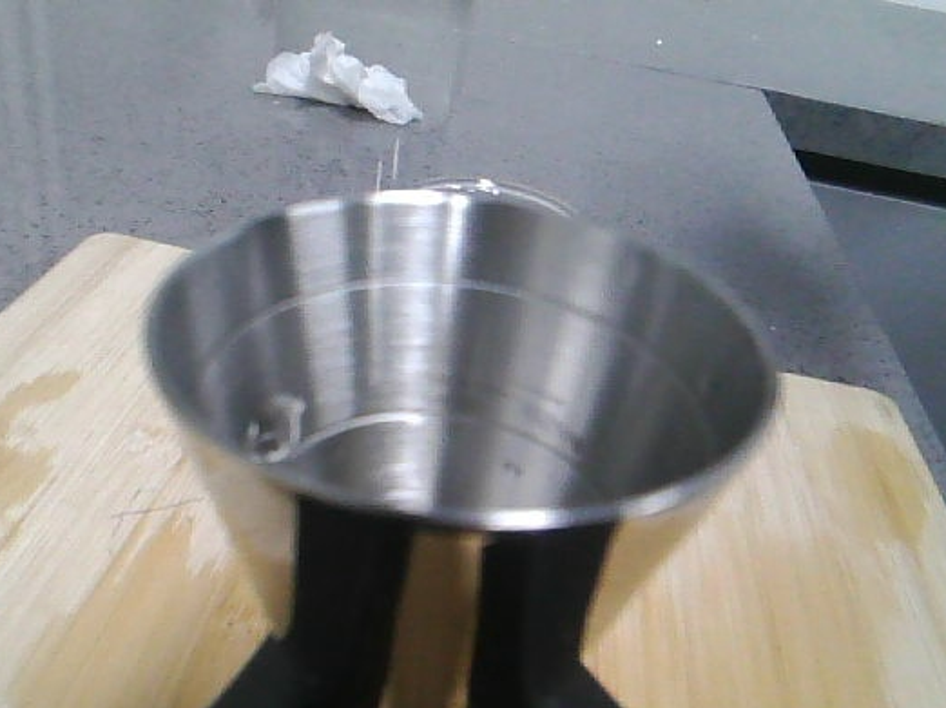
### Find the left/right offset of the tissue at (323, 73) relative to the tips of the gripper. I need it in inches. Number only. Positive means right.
-1.7

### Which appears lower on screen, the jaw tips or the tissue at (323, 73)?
the jaw tips

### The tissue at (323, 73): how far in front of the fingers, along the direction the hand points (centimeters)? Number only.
42.4

